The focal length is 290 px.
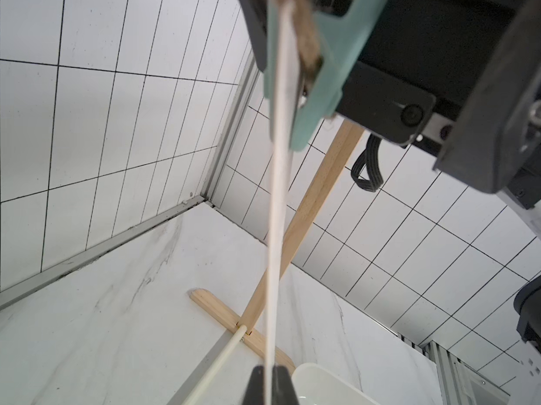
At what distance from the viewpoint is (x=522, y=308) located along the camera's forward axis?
0.348m

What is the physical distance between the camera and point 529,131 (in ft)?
0.269

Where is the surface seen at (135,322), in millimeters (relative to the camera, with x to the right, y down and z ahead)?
(-206, 172, 432)

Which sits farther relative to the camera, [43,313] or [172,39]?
[172,39]

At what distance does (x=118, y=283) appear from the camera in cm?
46.9

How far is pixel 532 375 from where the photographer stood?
367mm

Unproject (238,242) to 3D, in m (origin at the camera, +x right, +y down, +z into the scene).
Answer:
(-0.077, 0.093, 0.706)

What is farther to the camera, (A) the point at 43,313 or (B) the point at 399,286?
(B) the point at 399,286

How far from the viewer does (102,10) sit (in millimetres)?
341

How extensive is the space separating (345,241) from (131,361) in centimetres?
53.4

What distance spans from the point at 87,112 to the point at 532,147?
0.450 meters

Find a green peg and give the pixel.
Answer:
[315,105]

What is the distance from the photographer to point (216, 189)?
0.830m

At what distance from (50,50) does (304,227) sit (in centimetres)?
35.2

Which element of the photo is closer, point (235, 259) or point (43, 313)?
point (43, 313)

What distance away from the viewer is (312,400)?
45.3 centimetres

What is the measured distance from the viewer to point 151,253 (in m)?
0.553

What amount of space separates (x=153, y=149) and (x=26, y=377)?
1.185ft
